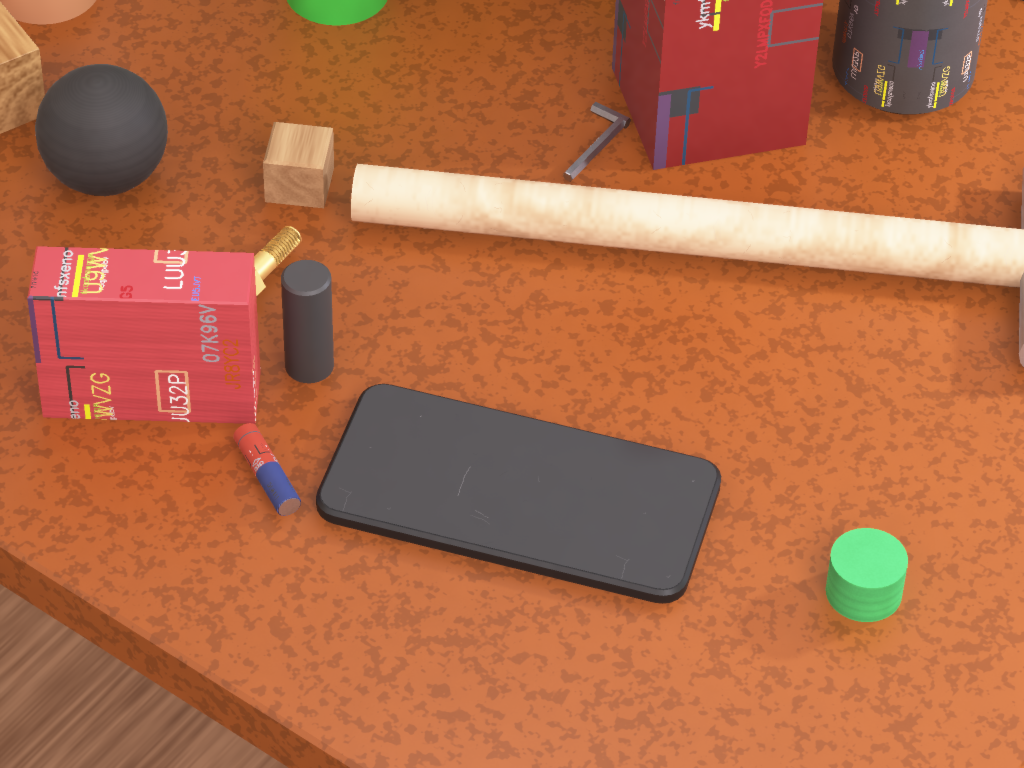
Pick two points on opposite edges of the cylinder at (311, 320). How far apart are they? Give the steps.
Real size ≈ 2.0 cm
Endpoints: (283, 322), (332, 320)
Apparent size = √((332 - 283)² + (322 - 320)²) = 49 px
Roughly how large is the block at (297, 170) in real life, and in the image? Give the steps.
Real size ≈ 3.4 cm
Endpoints: (294, 204), (302, 125)
Apparent size = √((302 - 294)² + (204 - 125)²) = 79 px
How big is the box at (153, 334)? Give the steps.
Real size ≈ 8.9 cm
Endpoints: (32, 331), (258, 338)
Apparent size = √((258 - 32)² + (338 - 331)²) = 226 px
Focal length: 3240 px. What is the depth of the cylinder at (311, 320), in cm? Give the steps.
Depth = focal length · real size / apparent size = 3240 · 2.0 / 49 = 132.2 cm
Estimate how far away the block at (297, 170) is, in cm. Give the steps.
Depth = focal length · real size / apparent size = 3240 · 3.4 / 79 = 139.4 cm
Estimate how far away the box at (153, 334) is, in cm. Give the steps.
Depth = focal length · real size / apparent size = 3240 · 8.9 / 226 = 127.6 cm
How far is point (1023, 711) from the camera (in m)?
1.234
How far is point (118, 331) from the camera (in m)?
1.283
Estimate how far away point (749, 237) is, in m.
1.373
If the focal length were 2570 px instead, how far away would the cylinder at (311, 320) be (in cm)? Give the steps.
Depth = focal length · real size / apparent size = 2570 · 2.0 / 49 = 104.9 cm
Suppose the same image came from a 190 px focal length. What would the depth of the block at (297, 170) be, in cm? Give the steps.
Depth = focal length · real size / apparent size = 190 · 3.4 / 79 = 8.2 cm
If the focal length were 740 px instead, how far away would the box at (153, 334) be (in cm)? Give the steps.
Depth = focal length · real size / apparent size = 740 · 8.9 / 226 = 29.1 cm
